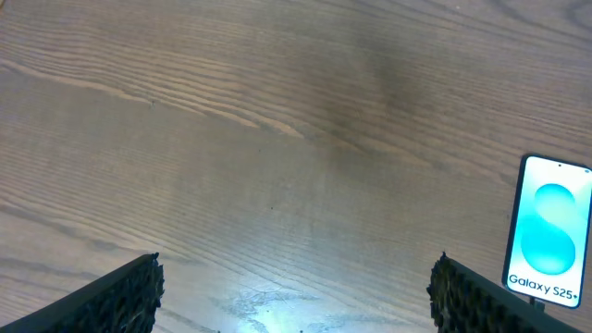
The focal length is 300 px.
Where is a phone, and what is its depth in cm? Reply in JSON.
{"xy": [548, 240], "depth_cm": 33.0}
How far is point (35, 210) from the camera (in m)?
0.395
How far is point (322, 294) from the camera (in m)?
0.346
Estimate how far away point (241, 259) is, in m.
0.361
